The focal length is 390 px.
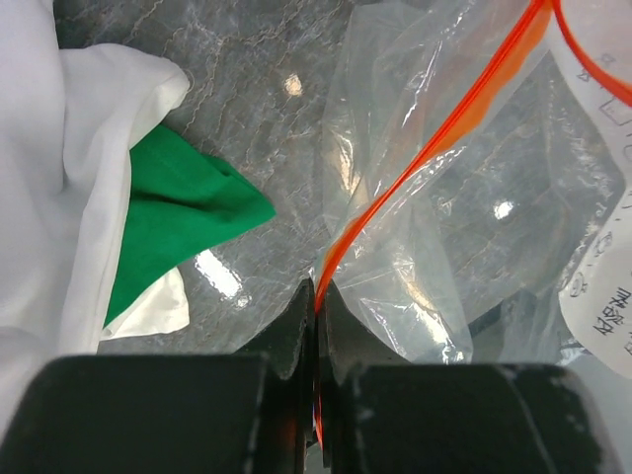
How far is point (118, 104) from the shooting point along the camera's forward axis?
185 millimetres

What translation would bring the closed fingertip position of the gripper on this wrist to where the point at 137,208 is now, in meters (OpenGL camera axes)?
(-0.108, 0.036, -0.080)

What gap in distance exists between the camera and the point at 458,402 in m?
0.032

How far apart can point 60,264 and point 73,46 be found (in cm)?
12.6

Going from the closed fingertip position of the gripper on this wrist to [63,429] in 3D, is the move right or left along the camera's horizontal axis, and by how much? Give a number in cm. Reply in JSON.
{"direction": "left", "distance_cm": 1.9}

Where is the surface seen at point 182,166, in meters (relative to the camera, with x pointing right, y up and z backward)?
(-0.086, 0.045, -0.239)

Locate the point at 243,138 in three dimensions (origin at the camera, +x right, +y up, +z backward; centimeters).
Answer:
(-5.3, 6.7, -26.1)

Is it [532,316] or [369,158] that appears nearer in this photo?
[369,158]

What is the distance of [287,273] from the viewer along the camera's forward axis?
0.311 meters

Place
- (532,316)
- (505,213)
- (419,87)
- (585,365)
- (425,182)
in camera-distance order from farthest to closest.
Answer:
(585,365) → (532,316) → (505,213) → (425,182) → (419,87)

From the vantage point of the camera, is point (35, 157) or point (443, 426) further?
point (35, 157)

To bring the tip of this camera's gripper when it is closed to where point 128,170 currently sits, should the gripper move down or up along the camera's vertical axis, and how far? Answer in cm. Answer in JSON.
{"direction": "up", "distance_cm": 5.1}

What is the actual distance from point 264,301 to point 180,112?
0.510 ft

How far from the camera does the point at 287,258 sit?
1.001 feet

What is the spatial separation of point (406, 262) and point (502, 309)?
131 mm

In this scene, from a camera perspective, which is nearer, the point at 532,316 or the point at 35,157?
the point at 35,157

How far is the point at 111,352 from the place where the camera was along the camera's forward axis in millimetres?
295

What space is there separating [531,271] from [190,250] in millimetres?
324

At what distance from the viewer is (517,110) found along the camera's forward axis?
307 millimetres

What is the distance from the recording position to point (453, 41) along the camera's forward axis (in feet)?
0.905

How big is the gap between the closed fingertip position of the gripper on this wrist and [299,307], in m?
0.036

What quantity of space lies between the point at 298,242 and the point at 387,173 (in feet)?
0.288

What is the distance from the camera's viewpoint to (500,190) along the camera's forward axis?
33.5cm

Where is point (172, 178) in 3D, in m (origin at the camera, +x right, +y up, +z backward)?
(-0.092, 0.037, -0.237)

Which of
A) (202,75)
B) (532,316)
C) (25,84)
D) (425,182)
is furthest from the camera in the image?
(532,316)

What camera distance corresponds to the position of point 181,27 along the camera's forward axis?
227 millimetres

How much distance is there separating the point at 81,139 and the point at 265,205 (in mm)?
121
